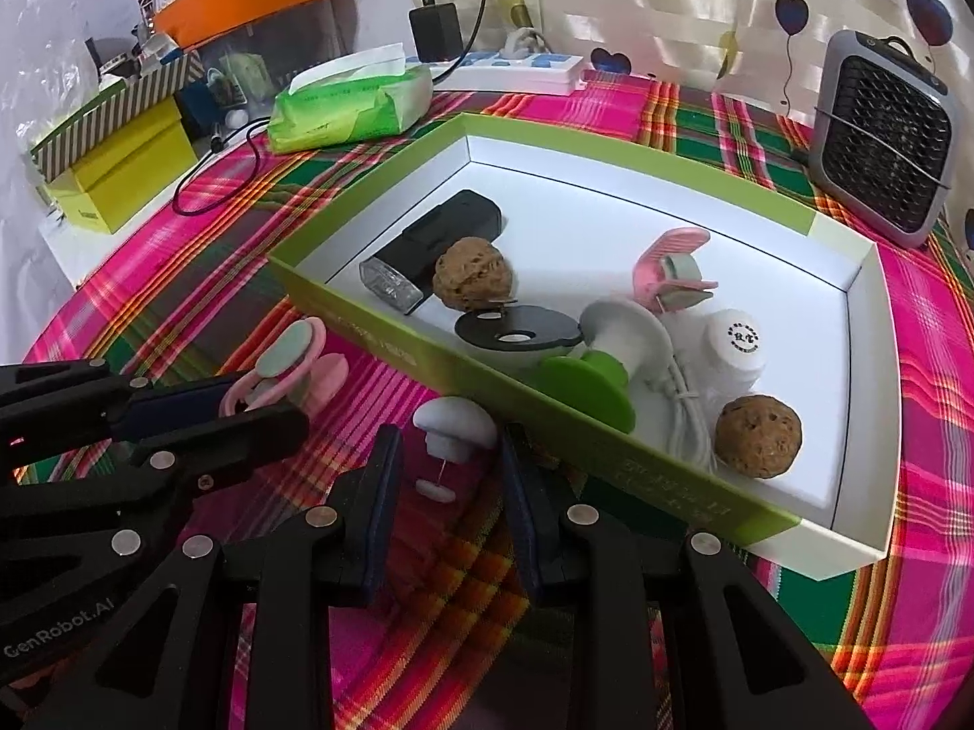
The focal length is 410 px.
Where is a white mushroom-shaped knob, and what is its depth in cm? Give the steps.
Position in the image: (457, 427)
Edges: (426, 442), (485, 411)
Size in pixels = sqrt((485 - 426)^2 + (442 - 411)^2) = 67 px
Real size ≈ 2.0 cm
Distance = focal length * real size / size in pixels = 410 * 2.0 / 67 = 12.2 cm
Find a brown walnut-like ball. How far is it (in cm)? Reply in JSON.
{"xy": [759, 433], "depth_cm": 9.0}
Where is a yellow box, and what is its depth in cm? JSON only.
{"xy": [107, 187], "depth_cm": 30.7}
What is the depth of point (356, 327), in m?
0.147
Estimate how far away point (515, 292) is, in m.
0.171
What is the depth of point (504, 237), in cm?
19.4
